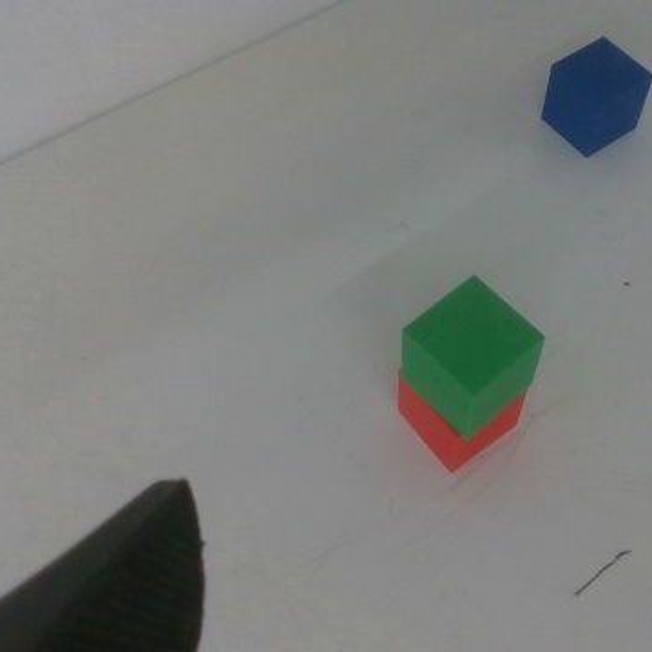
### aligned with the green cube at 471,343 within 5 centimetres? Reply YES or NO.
NO

